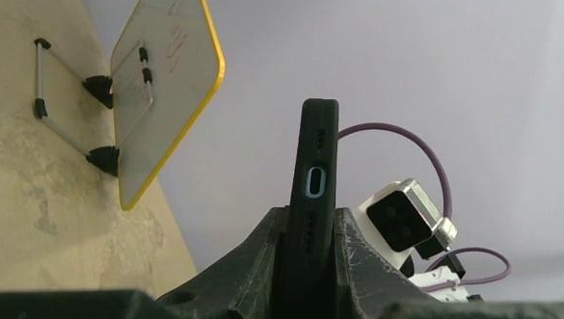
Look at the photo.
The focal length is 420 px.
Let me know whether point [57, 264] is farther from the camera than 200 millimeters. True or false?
true
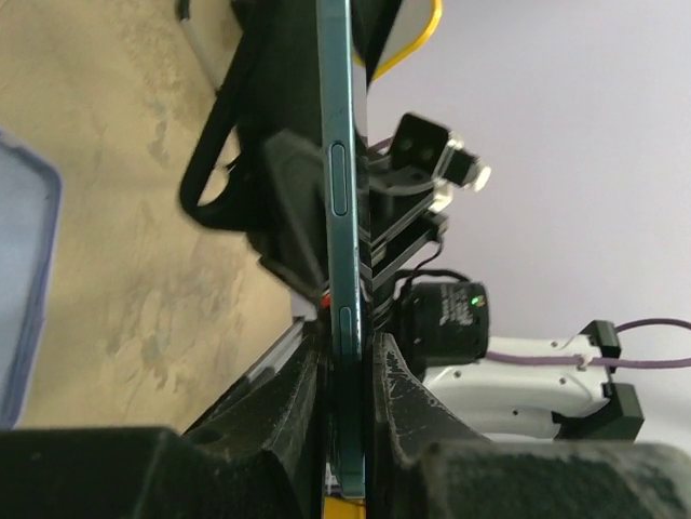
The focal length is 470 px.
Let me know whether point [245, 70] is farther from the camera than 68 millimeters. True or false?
true
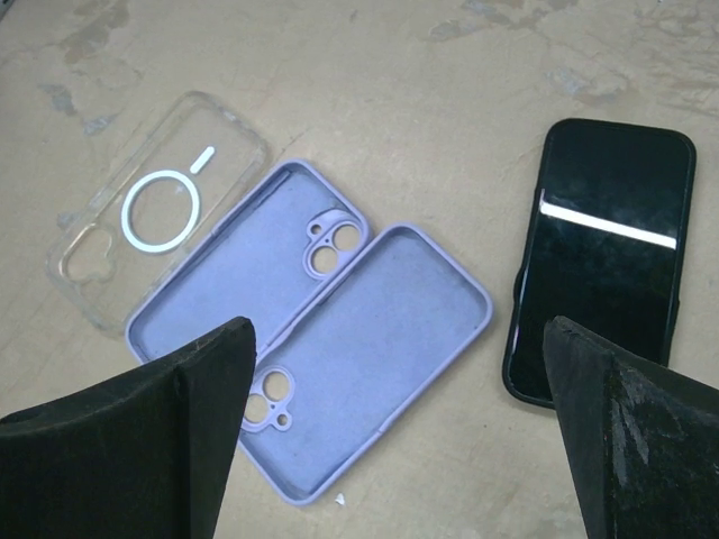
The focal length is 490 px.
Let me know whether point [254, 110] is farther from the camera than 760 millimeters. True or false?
false
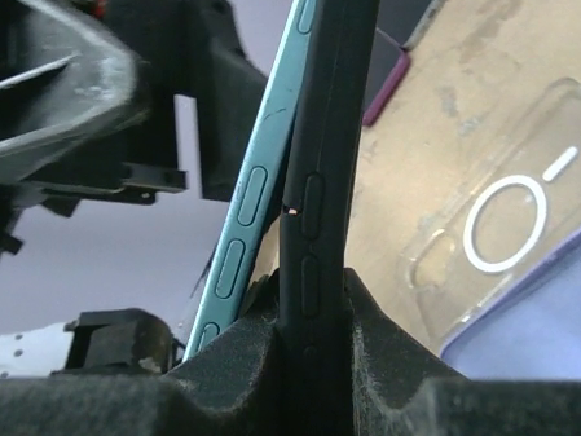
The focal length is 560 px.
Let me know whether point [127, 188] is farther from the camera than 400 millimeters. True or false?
false
